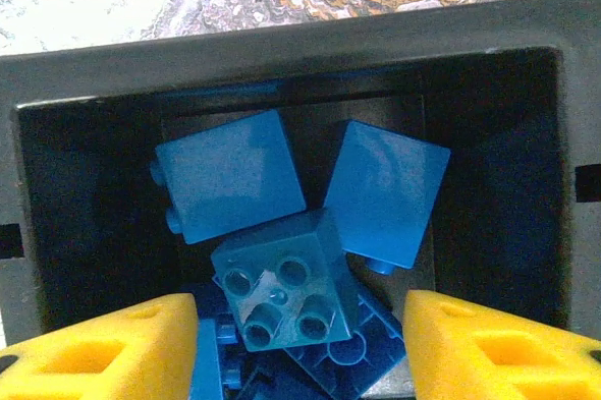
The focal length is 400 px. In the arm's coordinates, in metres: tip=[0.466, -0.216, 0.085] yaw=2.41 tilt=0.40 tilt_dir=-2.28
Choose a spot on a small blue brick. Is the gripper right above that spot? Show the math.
Small blue brick: at (281, 270)
Spot straight below the gripper: (298, 296)
Error right in the picture ≈ -0.005 m
Error up in the picture ≈ 0.007 m
Picture right, in the arm's axes = (cos(yaw), sin(yaw)) = (cos(2.41), sin(2.41)) = (-0.744, 0.668)
Picture up, in the arm's axes = (-sin(yaw), cos(yaw)) = (-0.668, -0.744)
Move = error right * picture right + error up * picture up = -0.005 * (-0.744, 0.668) + 0.007 * (-0.668, -0.744) = (-0.001, -0.009) m
New position = tip + move = (0.466, -0.216) + (-0.001, -0.009) = (0.465, -0.225) m
Length of the move = sqrt((-0.001)^2 + (-0.009)^2) = 0.009 m
Lined up (within 0.02 m)? 0.009 < 0.02, so yes
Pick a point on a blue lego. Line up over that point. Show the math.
Blue lego: at (229, 178)
Spot straight below the gripper: (298, 296)
Error right in the picture ≈ -0.020 m
Error up in the picture ≈ 0.029 m
Picture right, in the arm's axes = (cos(yaw), sin(yaw)) = (cos(2.41), sin(2.41)) = (-0.744, 0.668)
Picture up, in the arm's axes = (-sin(yaw), cos(yaw)) = (-0.668, -0.744)
Move = error right * picture right + error up * picture up = -0.020 * (-0.744, 0.668) + 0.029 * (-0.668, -0.744) = (-0.004, -0.035) m
New position = tip + move = (0.466, -0.216) + (-0.004, -0.035) = (0.462, -0.251) m
Length of the move = sqrt((-0.004)^2 + (-0.035)^2) = 0.035 m
Already lined up (within 0.02 m)? 0.035 >= 0.02, so no
